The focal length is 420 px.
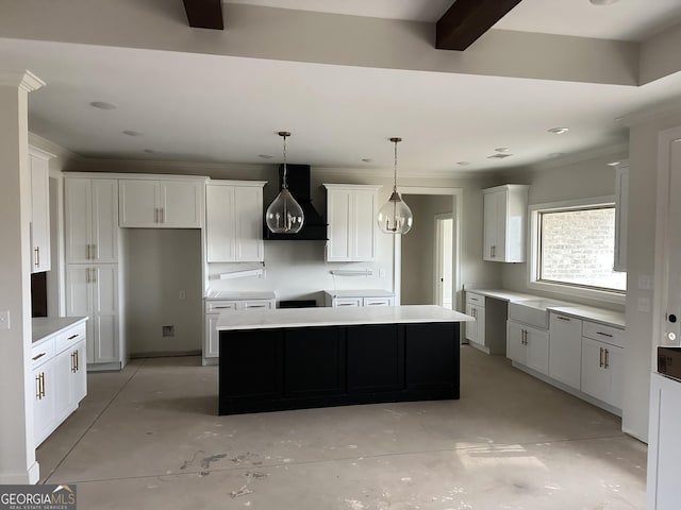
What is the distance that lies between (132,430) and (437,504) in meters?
2.50

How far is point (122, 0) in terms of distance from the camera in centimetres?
214

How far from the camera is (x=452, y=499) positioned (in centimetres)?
255

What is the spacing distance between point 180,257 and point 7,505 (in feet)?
11.6

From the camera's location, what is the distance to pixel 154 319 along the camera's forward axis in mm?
5680

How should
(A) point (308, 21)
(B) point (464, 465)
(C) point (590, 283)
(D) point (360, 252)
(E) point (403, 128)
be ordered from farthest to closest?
(D) point (360, 252), (C) point (590, 283), (E) point (403, 128), (B) point (464, 465), (A) point (308, 21)

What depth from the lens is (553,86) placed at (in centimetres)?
266

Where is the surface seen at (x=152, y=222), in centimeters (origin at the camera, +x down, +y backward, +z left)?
(-40, -513, 229)

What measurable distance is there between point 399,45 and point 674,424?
92.1 inches

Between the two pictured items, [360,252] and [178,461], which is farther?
[360,252]

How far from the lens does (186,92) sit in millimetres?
2822

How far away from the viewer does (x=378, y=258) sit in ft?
20.4

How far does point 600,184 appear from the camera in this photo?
4.59 meters

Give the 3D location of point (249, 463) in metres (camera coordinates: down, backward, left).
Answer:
(1.48, -2.97, 0.64)

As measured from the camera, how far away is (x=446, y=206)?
7141mm

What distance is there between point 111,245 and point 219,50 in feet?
11.9

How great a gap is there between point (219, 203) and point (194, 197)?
0.34 meters

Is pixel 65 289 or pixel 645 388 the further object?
pixel 65 289

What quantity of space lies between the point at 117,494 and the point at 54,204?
3.52 m

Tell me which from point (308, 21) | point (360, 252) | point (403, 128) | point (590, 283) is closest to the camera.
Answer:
point (308, 21)

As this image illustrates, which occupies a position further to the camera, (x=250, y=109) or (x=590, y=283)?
(x=590, y=283)

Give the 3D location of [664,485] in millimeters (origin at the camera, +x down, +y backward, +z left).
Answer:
(1057, -1928, -1487)

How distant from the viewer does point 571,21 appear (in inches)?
93.0
